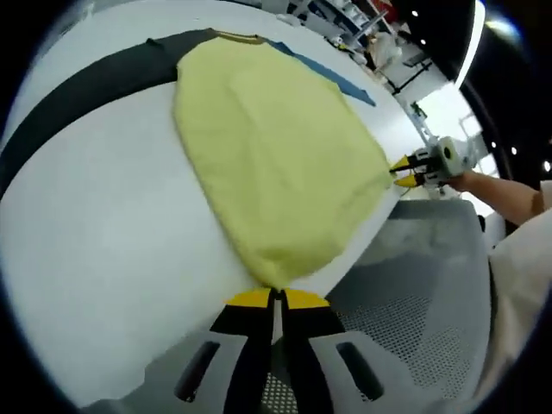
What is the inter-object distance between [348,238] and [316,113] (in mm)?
187

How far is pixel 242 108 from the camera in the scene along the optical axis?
0.174 meters

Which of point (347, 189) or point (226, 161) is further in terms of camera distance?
point (347, 189)

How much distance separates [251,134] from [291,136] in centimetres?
5.1

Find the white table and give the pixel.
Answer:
(95, 250)

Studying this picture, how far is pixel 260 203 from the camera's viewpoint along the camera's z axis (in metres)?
0.144

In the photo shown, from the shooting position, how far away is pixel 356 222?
0.204m

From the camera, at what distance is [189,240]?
0.108 m

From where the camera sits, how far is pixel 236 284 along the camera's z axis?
115mm

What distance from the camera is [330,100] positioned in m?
0.303

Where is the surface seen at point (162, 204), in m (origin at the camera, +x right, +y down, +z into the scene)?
(-0.079, -0.001, 0.106)

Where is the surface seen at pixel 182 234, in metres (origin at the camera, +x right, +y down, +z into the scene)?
(-0.064, 0.018, 0.107)

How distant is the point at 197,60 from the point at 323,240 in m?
0.262

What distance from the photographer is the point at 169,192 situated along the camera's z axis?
0.363ft

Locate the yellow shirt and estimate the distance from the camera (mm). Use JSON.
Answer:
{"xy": [276, 163], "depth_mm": 168}

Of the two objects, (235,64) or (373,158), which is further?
(373,158)

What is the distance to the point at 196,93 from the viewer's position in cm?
14.6

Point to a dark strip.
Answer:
[78, 96]

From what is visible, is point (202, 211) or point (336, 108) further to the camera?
point (336, 108)

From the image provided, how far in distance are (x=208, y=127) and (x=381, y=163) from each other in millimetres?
315
